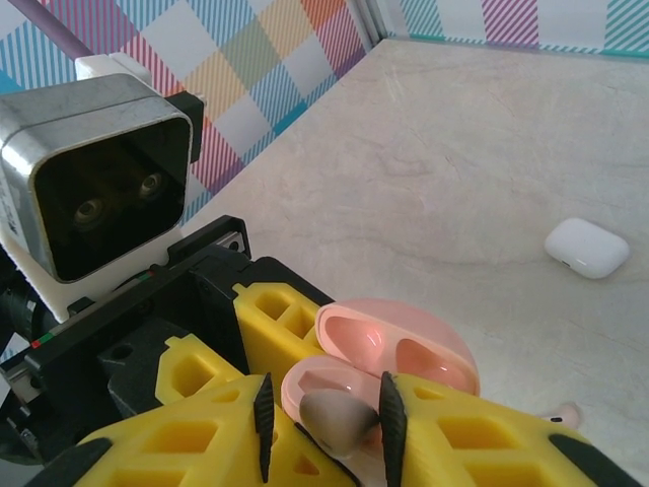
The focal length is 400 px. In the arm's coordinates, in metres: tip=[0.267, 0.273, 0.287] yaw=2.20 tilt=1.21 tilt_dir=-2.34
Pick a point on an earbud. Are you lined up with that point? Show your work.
Earbud: pixel (339, 420)
Going straight down, the gripper lands at: (340, 406)
Gap right in the image ≈ 0.000 m
Gap up in the image ≈ -0.004 m
Image right, in the arm's axes = (cos(yaw), sin(yaw)) = (cos(2.20), sin(2.20)) = (-0.589, 0.808)
Image up, in the arm's axes = (-sin(yaw), cos(yaw)) = (-0.808, -0.589)
Move = gap right · image right + gap up · image up = 0.000 · (-0.589, 0.808) + (-0.004) · (-0.808, -0.589) = (0.003, 0.002) m
New position = tip + move = (0.267, 0.273) + (0.003, 0.002) = (0.270, 0.275) m
Distance to move = √(0.003² + 0.002²) = 0.004 m
Lined up (within 0.02 m)? 0.004 < 0.02, so yes
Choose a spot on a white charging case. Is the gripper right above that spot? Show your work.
White charging case: pixel (580, 244)
Going straight down, the gripper lands at: (340, 406)
Gap right in the image ≈ 0.137 m
Gap up in the image ≈ 0.195 m
Image right, in the arm's axes = (cos(yaw), sin(yaw)) = (cos(2.20), sin(2.20)) = (-0.589, 0.808)
Image up, in the arm's axes = (-sin(yaw), cos(yaw)) = (-0.808, -0.589)
Move = gap right · image right + gap up · image up = 0.137 · (-0.589, 0.808) + 0.195 · (-0.808, -0.589) = (-0.238, -0.004) m
New position = tip + move = (0.267, 0.273) + (-0.238, -0.004) = (0.029, 0.269) m
Distance to move = √((-0.238)² + (-0.004)²) = 0.238 m
Lined up (within 0.02 m)? 0.238 ≥ 0.02, so no
